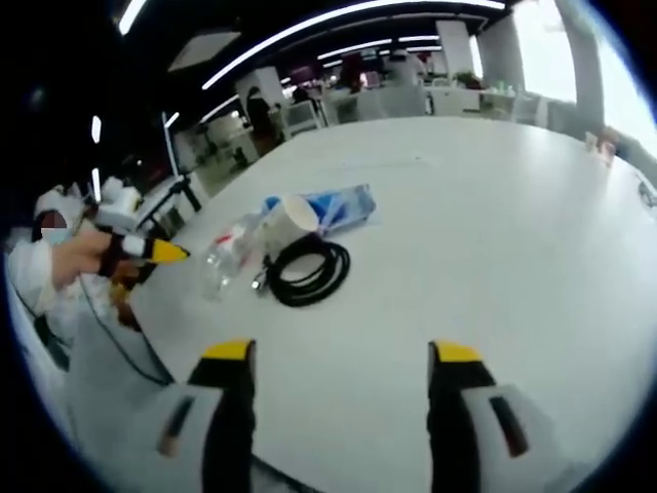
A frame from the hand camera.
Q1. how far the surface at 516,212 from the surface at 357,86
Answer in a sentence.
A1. Measured point to point, the surface at 516,212 and the surface at 357,86 are 169.8 cm apart.

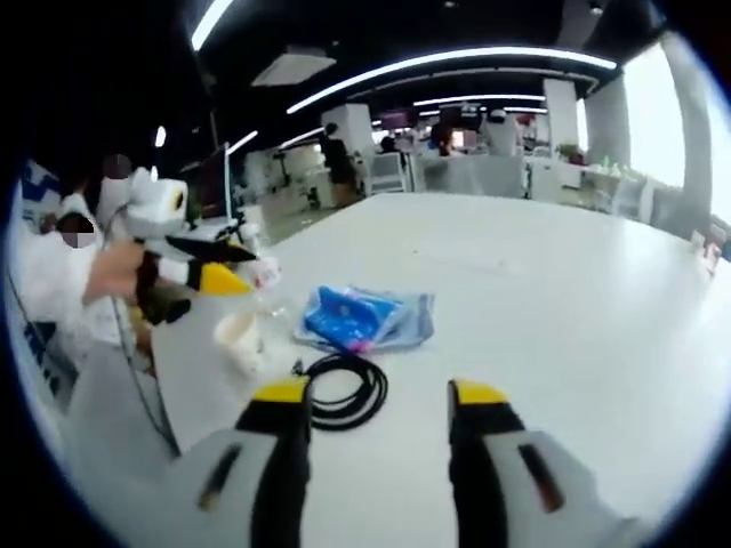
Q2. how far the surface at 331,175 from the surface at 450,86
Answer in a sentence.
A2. Measured point to point, the surface at 331,175 and the surface at 450,86 are 389.1 cm apart.

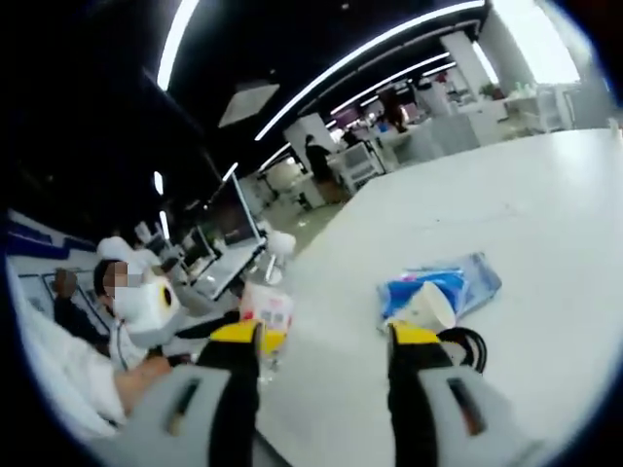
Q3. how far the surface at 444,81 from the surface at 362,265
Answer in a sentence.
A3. Measured point to point, the surface at 444,81 and the surface at 362,265 are 562.9 cm apart.

